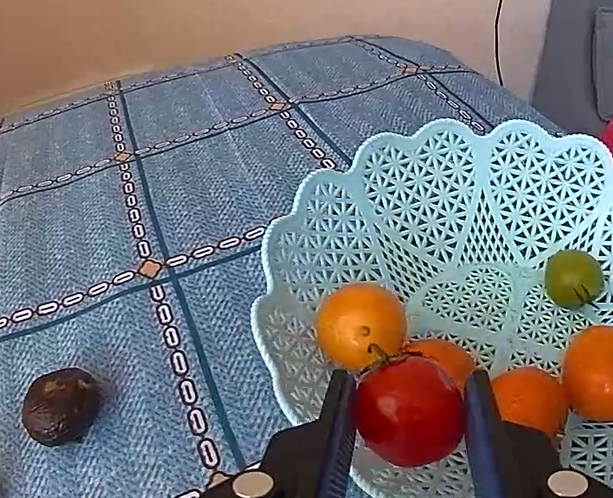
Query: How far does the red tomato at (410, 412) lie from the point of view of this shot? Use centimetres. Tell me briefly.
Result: Its depth is about 11.0 centimetres.
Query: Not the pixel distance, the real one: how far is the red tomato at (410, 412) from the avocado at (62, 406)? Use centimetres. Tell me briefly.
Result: ~15.5 centimetres
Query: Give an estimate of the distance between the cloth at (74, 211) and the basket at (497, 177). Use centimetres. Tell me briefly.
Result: Straight line: 26.6 centimetres.
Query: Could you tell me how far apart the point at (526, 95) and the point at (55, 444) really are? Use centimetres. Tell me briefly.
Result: approx 165.4 centimetres
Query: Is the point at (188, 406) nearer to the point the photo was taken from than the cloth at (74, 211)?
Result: Yes
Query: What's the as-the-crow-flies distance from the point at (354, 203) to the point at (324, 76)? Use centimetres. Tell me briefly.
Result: About 22.7 centimetres.
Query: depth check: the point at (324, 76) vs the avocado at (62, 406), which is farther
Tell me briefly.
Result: The point at (324, 76) is further away.
